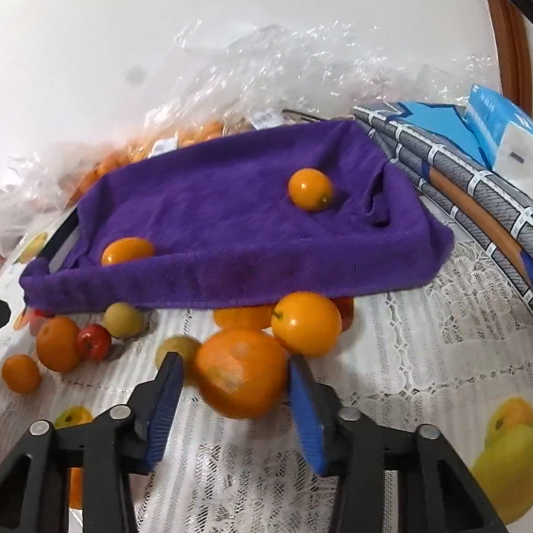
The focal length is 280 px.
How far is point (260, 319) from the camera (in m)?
0.158
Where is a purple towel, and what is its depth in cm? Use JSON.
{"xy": [228, 217], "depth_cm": 22.5}
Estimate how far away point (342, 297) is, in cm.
14.8
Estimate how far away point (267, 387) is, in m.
0.104
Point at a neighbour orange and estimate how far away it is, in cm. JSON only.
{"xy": [305, 323], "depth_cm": 11.5}
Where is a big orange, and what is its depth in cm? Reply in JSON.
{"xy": [241, 373], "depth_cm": 10.5}
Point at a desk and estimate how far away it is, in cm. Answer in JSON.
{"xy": [408, 366], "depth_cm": 11.2}
